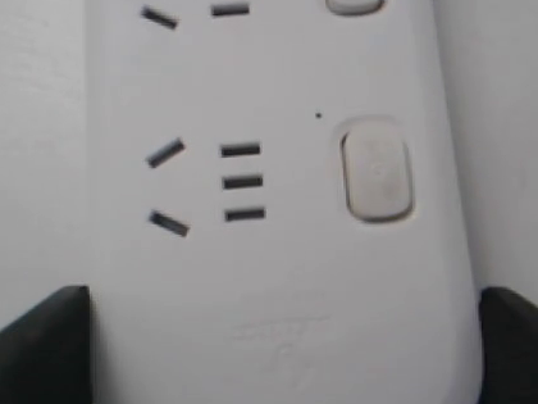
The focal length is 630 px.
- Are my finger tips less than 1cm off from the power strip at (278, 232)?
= Nope.
